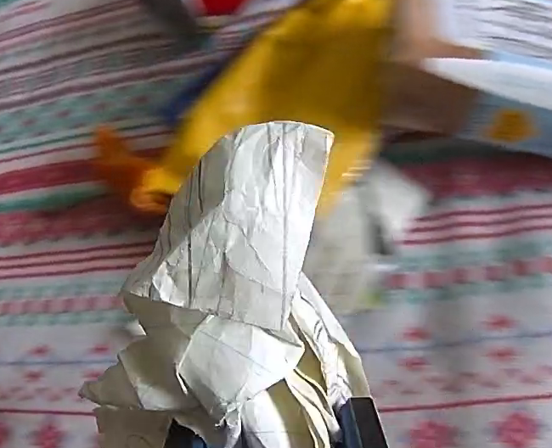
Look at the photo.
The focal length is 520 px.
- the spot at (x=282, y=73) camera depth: 8 inches
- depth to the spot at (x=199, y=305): 4 inches
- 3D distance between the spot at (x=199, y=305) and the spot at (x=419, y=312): 4 inches
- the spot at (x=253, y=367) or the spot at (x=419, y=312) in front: the spot at (x=253, y=367)
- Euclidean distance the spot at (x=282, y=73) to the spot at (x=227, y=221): 4 inches
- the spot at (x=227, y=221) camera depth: 4 inches
